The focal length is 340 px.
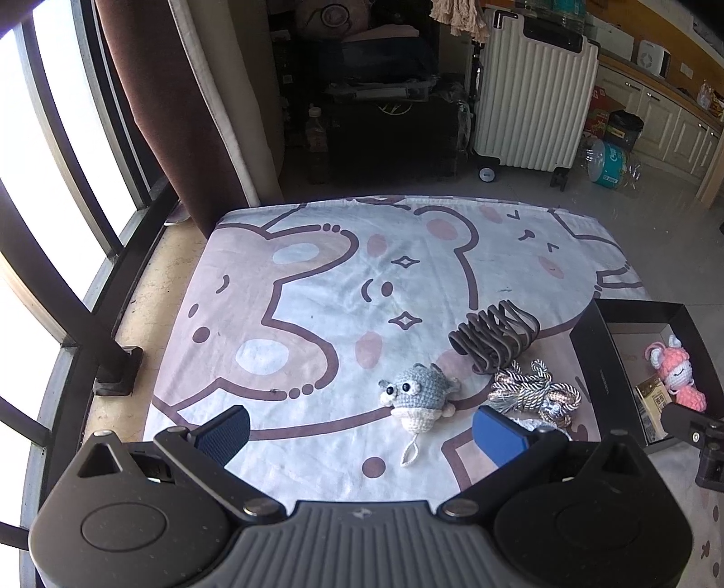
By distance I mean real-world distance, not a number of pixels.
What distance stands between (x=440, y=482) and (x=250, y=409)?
0.665 ft

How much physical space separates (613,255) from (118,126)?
86.5 cm

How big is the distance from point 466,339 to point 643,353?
0.948 feet

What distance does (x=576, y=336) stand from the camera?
1.156 ft

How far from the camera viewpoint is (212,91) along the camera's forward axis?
326 millimetres

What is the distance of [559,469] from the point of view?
0.253 feet

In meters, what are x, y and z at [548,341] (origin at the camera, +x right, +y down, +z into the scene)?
(0.226, 0.013, 0.363)

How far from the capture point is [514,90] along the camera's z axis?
26.22 inches

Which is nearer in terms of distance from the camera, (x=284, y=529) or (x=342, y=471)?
(x=284, y=529)

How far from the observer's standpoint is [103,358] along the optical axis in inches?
14.39

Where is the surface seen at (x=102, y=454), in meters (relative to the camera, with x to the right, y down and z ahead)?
(-0.072, 0.035, 0.069)

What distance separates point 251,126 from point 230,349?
0.337 meters

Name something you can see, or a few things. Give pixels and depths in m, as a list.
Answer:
- blanket [316,271]: 0.443 m
- grey crochet toy [418,391]: 0.282 m

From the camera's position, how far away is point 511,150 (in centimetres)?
82.6

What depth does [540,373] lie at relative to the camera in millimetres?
293

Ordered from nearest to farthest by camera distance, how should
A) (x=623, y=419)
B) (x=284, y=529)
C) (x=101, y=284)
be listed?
(x=284, y=529), (x=623, y=419), (x=101, y=284)

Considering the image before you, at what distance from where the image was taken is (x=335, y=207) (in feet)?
1.692

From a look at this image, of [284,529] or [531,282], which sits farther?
[531,282]
